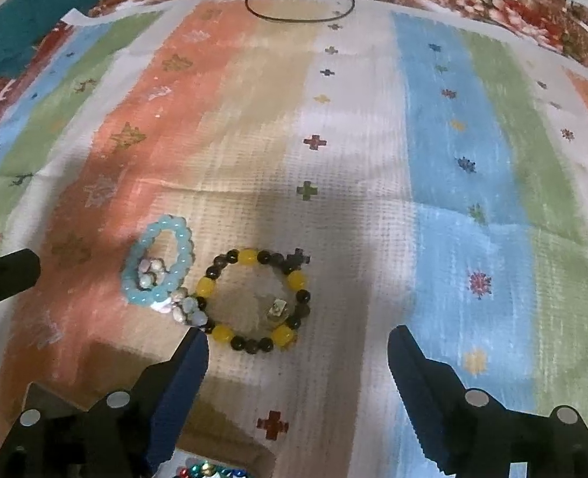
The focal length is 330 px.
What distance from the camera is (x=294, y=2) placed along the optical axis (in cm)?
43.2

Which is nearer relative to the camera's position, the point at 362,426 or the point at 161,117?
the point at 362,426

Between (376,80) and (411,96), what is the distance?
42 millimetres

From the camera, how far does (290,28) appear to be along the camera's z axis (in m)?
0.386

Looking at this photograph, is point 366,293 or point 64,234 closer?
point 366,293

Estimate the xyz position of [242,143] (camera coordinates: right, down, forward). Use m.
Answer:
(-0.046, -0.086, 0.287)

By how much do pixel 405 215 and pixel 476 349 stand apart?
112mm

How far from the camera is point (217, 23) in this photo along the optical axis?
402 mm

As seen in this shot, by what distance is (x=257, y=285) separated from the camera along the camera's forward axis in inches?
8.91

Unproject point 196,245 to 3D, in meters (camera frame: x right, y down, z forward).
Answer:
(-0.073, 0.005, 0.242)

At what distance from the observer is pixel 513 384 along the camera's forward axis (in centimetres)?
18.2

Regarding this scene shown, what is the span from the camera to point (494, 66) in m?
0.367

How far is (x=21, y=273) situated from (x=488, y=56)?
570 millimetres

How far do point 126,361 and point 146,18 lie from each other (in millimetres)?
554

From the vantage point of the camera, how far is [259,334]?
0.210 meters

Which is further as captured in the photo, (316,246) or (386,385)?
(316,246)

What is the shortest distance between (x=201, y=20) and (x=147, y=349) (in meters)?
0.458

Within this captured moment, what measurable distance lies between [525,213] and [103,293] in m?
0.359

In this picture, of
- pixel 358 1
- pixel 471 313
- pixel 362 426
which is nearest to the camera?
pixel 362 426

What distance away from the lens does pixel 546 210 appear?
248mm

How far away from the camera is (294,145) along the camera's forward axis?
284 mm

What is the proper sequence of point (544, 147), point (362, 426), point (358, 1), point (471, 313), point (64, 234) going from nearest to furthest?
point (362, 426), point (471, 313), point (64, 234), point (544, 147), point (358, 1)

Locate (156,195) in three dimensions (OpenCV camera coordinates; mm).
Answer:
(-116, -37, 264)
